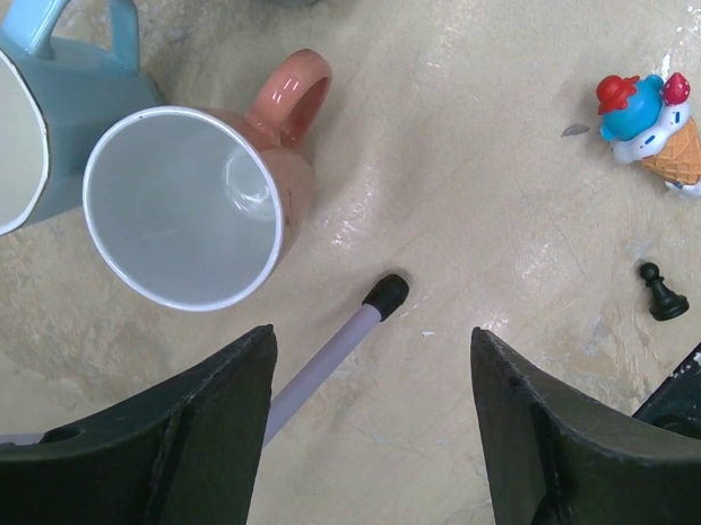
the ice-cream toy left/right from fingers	Right by 0.127 m
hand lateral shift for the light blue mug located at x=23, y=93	Left by 0.134 m
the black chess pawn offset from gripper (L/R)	Right by 0.159 m
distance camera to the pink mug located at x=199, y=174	0.257 m
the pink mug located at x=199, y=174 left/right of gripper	Left
